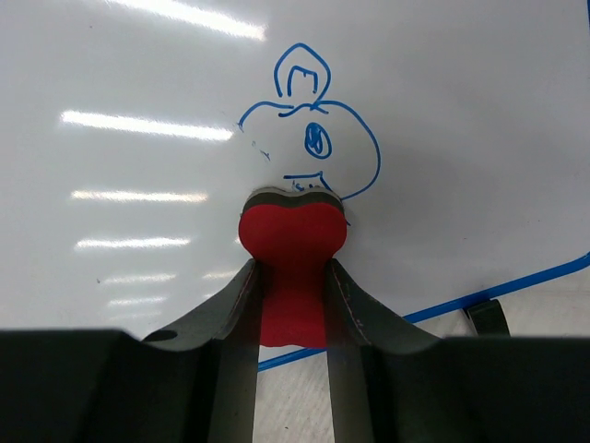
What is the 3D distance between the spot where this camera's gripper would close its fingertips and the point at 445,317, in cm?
8.2

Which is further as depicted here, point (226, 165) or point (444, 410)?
point (226, 165)

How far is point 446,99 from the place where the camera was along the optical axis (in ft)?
0.417

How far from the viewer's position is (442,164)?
13.6 centimetres

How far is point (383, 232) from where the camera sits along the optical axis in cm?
15.0

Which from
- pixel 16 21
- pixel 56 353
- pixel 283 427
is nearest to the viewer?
pixel 56 353

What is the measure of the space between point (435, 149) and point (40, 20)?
0.145 m

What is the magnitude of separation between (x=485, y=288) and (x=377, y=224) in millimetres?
61

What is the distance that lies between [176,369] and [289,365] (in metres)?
0.174

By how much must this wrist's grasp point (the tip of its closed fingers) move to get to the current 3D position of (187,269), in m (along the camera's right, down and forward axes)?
(-0.048, 0.002, 0.015)

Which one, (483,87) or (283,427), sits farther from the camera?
(283,427)

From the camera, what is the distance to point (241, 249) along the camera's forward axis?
158 mm

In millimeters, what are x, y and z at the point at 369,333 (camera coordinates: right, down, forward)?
(16, 23, 76)

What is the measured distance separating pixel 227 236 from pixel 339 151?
5.9 cm

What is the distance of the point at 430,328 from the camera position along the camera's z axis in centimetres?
17.9

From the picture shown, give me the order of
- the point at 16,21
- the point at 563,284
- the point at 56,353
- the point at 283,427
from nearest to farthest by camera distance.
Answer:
the point at 56,353 < the point at 16,21 < the point at 563,284 < the point at 283,427

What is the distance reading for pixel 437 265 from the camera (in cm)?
15.6

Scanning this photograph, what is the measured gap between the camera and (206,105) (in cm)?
13.2

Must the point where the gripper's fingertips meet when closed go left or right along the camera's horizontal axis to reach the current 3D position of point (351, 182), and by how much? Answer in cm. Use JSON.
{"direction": "right", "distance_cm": 2.3}

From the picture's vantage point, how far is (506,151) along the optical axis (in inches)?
5.21

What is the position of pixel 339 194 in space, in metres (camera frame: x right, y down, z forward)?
(0.017, -0.013, 0.145)

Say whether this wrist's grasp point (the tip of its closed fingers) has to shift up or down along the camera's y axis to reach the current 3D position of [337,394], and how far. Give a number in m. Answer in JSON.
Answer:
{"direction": "down", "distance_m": 0.025}

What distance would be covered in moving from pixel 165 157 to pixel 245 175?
3.2 cm

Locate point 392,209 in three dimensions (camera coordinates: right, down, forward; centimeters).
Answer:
(3.9, -0.7, 14.6)

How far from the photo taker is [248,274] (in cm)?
12.3

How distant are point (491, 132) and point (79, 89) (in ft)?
0.497
